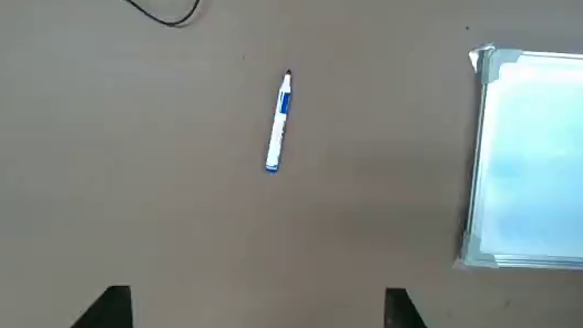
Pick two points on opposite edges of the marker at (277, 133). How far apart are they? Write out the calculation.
Physical size ≈ 13.7 cm
Edges: (270, 172), (289, 69)
Size in pixels = √((289 - 270)² + (172 - 69)²) = 105 px
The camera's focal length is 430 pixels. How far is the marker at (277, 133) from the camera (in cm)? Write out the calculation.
Depth = focal length × physical size / size in pixels = 430 × 13.7 / 105 = 56.1 cm
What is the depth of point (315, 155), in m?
0.581
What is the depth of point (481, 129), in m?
0.572
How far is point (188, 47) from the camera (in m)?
0.563
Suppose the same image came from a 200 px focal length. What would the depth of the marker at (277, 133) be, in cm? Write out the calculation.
Depth = focal length × physical size / size in pixels = 200 × 13.7 / 105 = 26.1 cm
